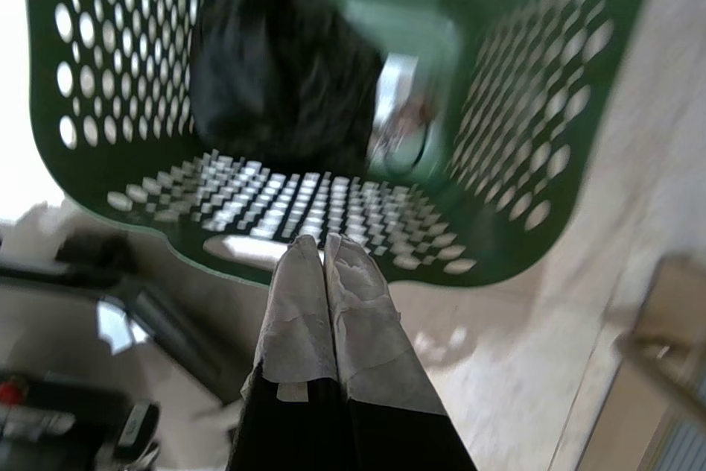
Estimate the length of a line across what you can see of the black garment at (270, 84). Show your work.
Actual size ≈ 20.9 cm
Edges: (191, 81), (375, 89)
Size in the image = √((375 − 191)² + (89 − 81)²) = 184 px
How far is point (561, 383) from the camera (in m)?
0.674
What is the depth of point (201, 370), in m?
0.494
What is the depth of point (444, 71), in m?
0.562
